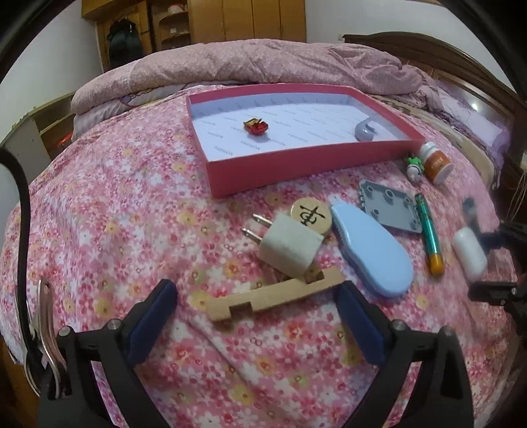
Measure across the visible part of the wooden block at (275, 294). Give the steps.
Real size ≈ 1.1 cm
Endpoints: (273, 284), (278, 305)
Apparent size = √((278 − 273)² + (305 − 284)²) = 22 px
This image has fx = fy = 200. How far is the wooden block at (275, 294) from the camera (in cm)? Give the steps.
Depth = focal length × real size / apparent size = 200 × 1.1 / 22 = 10.0 cm
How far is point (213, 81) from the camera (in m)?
0.572
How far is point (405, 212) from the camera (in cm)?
14.3
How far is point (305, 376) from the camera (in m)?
0.082
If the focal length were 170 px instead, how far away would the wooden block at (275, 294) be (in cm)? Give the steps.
Depth = focal length × real size / apparent size = 170 × 1.1 / 22 = 8.5 cm
